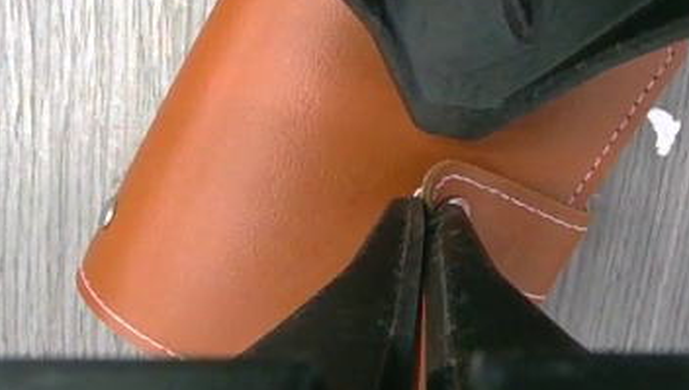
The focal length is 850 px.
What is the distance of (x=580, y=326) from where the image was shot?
0.185 meters

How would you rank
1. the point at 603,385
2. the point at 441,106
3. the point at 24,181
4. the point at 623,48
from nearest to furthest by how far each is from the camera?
the point at 603,385 → the point at 623,48 → the point at 441,106 → the point at 24,181

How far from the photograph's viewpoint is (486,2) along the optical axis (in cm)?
10.9

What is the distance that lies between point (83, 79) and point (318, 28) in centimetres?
5.4

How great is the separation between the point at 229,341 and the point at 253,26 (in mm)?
59

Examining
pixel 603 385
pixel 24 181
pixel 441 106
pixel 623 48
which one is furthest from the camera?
pixel 24 181

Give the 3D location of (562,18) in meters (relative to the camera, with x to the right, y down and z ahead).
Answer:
(0.028, -0.023, 0.106)

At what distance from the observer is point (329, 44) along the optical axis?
145 mm

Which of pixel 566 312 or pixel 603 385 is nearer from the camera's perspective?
pixel 603 385

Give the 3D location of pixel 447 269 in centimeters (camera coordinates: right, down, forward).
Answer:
(1.3, 0.9, 10.4)

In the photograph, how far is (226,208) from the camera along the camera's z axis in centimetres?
15.6

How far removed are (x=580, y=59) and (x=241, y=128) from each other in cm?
6.5

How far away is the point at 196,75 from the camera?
0.158 meters

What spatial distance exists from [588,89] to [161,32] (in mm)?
82

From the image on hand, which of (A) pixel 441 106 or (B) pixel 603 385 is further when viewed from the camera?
(A) pixel 441 106

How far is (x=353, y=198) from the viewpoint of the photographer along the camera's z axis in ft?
0.502

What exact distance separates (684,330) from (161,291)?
0.112m

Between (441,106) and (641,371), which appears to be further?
(441,106)

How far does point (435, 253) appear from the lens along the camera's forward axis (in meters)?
0.114

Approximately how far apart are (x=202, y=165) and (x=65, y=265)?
0.157 ft

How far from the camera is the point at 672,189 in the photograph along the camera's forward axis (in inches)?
6.81

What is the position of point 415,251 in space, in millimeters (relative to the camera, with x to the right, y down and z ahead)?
(10, 7, 114)

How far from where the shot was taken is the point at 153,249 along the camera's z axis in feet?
0.528
